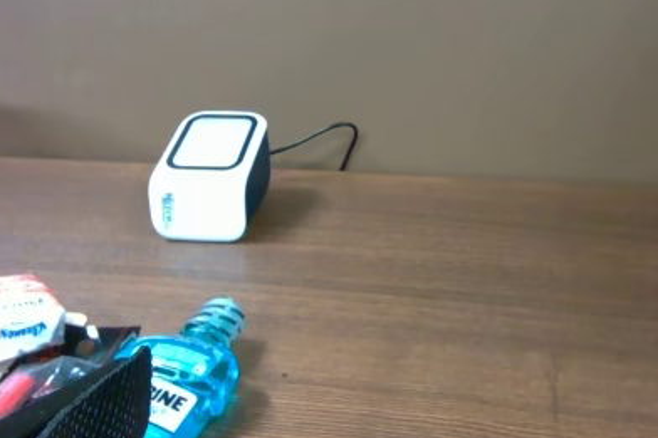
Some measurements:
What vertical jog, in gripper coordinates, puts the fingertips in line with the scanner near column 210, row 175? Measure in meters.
Down by 0.119 meters.
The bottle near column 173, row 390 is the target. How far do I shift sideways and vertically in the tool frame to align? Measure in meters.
Left by 0.129 meters, then down by 0.150 meters.
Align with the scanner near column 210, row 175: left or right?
Left.
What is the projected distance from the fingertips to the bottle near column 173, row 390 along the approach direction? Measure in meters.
About 0.147 meters.
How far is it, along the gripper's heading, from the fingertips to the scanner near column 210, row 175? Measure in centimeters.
About 36.7 centimeters.
